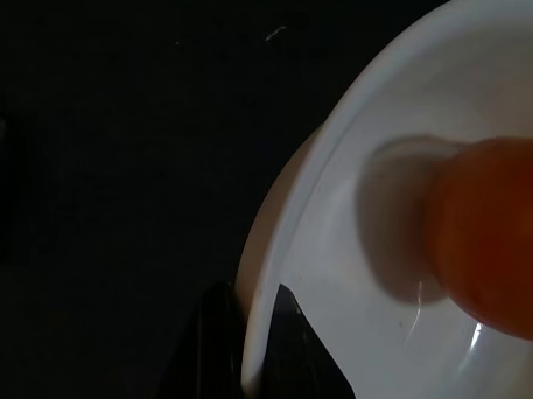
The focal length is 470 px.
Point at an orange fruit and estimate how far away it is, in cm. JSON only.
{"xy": [496, 225], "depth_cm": 11.7}
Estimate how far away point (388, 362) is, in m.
0.142
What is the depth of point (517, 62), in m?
0.107
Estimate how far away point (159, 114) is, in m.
0.444
